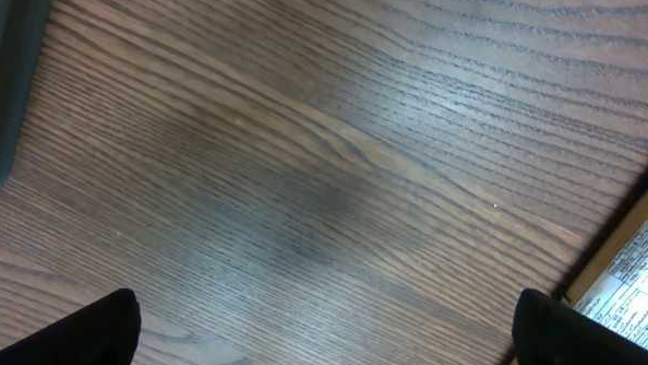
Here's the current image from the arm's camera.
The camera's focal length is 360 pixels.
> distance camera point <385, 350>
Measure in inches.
8.8 in
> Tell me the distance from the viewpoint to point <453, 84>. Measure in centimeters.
18.3 cm
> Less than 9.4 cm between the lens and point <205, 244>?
no
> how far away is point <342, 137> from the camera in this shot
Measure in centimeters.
19.1 cm
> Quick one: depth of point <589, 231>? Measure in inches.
7.9 in
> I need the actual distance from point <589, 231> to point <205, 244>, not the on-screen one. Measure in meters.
0.222 m
